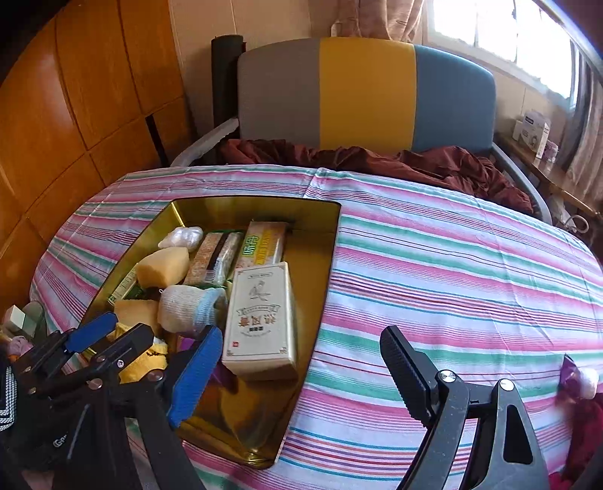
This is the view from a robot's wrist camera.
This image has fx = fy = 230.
Does the width of the white box at (260, 349) fall short of 7 cm? Return a boolean.
=> true
Getting the dark red cloth at (451, 167) to the white box at (260, 349) means moving it which way on screen, right or left?
=> left
quick depth q: does the dark red cloth at (451, 167) need to go farther from the cam or closer to the cam to get to the white box at (260, 349)?
=> closer
If you use the dark red cloth at (451, 167) as a reference, is the yellow sponge-like block at (164, 267) on the left or the right in the photo?
=> left
Tell me whether the dark red cloth at (451, 167) has to head closer to the camera or farther from the camera to reach the yellow sponge-like block at (164, 267).
=> closer
Image question: is the dark red cloth at (451, 167) up or down from the yellow sponge-like block at (164, 267)?
=> up
Which direction on screen, down or up, brings the white box at (260, 349) to the dark red cloth at (451, 167)?
=> up
